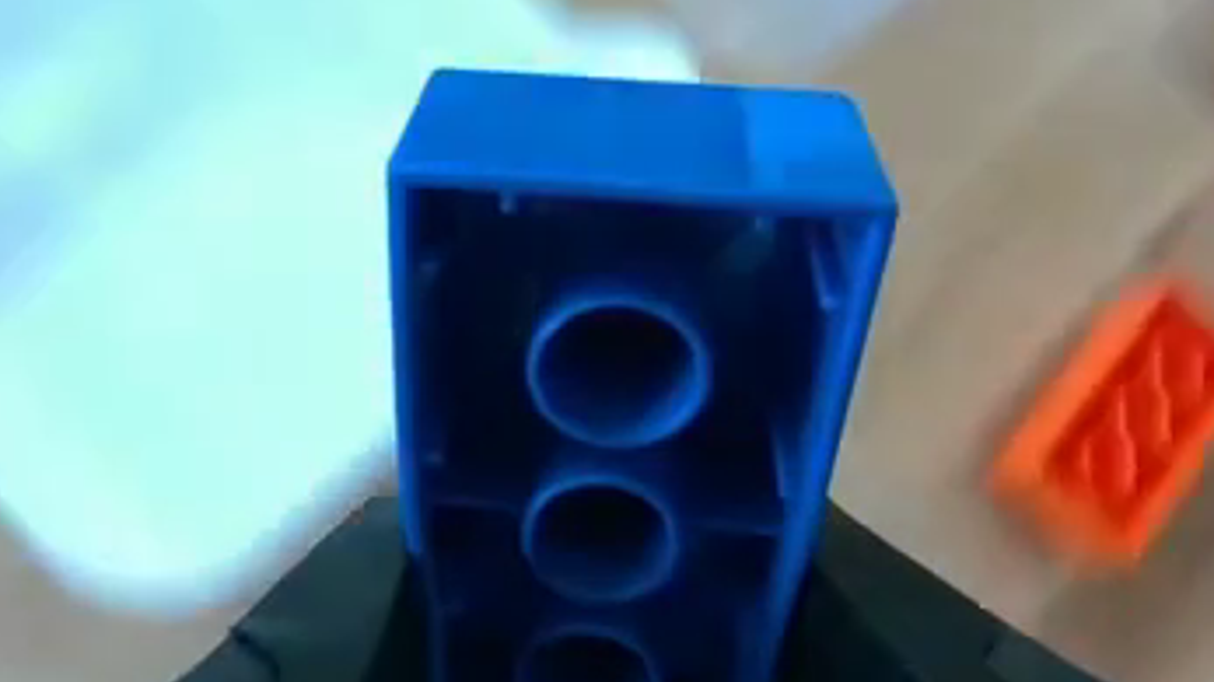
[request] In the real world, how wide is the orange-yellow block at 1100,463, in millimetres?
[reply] around 37 mm
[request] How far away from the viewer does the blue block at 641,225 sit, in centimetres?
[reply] around 7.8 cm
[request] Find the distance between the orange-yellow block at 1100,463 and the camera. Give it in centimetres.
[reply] around 26.6 cm
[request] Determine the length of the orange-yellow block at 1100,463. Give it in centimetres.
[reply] around 6.8 cm
